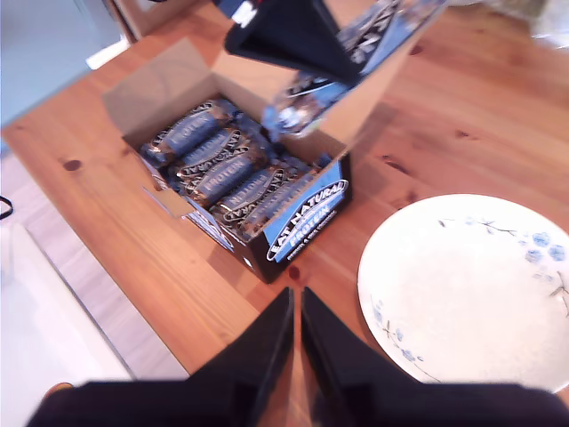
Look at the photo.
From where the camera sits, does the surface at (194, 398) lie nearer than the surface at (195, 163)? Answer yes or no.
yes
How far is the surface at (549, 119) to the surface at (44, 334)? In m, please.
It's about 0.616 metres.
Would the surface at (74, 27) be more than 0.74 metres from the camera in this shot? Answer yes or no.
yes
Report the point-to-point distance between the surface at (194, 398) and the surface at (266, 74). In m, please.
The distance is about 0.460 metres.
